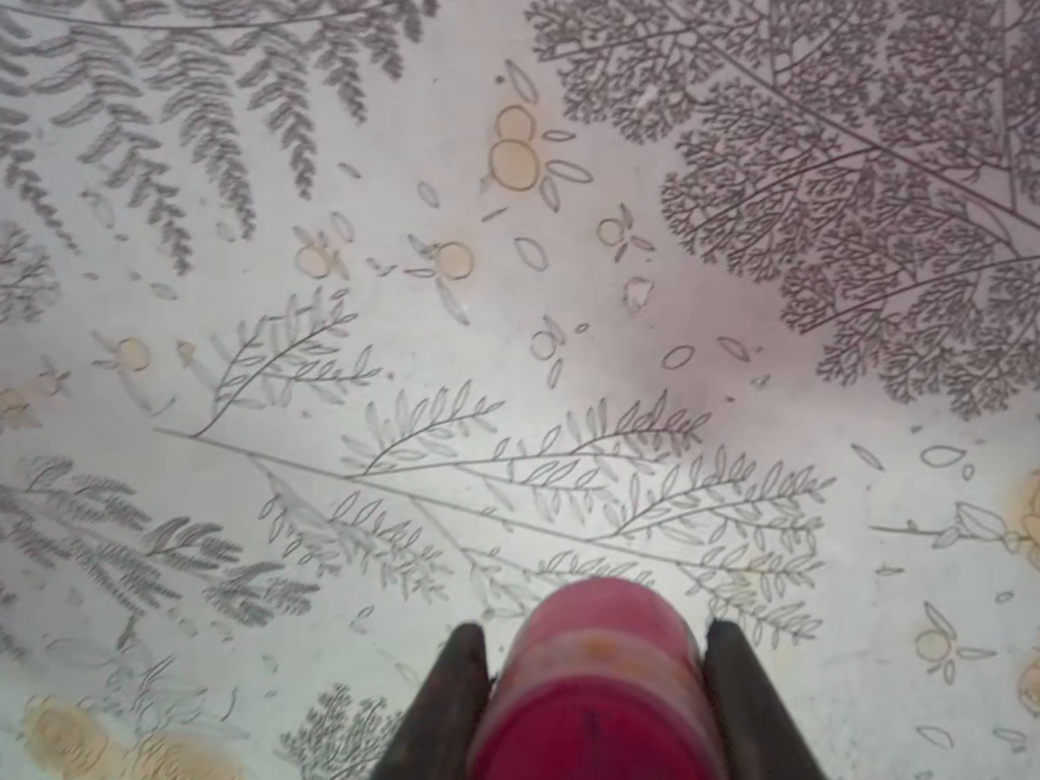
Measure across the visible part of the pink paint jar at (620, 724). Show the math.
True span ~ 2.6 cm
Opposite edges: (480, 724), (714, 724)
Span in pixels = 714 - 480 = 234 px
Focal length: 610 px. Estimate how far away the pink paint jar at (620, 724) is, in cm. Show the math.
Depth = focal length * true span / span in pixels = 610 * 2.6 / 234 = 6.8 cm
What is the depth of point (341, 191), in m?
0.126
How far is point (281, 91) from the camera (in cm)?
12.2
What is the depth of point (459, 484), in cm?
14.3
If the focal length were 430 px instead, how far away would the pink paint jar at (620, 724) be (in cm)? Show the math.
Depth = focal length * true span / span in pixels = 430 * 2.6 / 234 = 4.8 cm
